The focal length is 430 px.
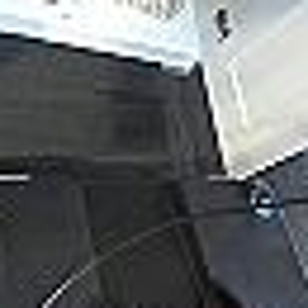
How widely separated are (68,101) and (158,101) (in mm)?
267

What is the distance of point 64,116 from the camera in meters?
0.995

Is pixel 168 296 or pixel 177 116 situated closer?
pixel 168 296

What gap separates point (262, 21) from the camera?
1.020 m

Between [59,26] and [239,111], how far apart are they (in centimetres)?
49.2

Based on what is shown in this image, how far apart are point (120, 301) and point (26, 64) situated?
2.038 ft

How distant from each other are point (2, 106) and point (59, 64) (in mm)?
195

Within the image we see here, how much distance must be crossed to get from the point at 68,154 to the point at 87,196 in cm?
29.0

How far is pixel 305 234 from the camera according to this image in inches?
49.98

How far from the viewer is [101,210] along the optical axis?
69.1cm

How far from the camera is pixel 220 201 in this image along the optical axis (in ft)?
2.566

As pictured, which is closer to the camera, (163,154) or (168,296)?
(168,296)

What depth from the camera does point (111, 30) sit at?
3.496 ft

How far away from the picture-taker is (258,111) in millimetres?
1038

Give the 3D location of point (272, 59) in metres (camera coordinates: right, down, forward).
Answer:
(0.276, -0.221, 0.997)

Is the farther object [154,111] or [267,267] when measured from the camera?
[154,111]

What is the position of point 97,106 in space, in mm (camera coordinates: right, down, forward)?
(-142, -118, 1057)

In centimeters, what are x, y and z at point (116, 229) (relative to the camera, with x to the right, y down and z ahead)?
(-6.1, 12.2, 68.2)

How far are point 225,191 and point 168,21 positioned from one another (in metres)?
0.597

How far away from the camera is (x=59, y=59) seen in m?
1.045

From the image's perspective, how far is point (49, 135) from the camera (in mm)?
956
